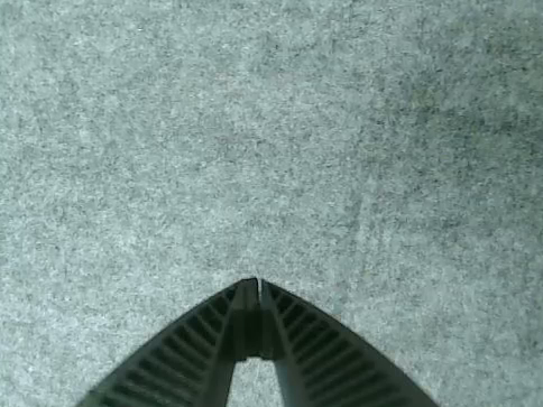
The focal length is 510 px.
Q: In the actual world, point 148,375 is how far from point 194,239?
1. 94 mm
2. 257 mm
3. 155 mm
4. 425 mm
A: 3
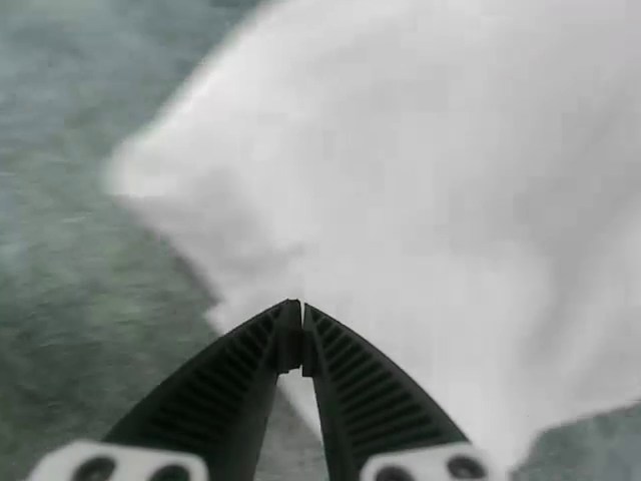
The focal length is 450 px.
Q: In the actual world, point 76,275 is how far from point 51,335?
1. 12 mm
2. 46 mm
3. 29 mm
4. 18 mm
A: 3
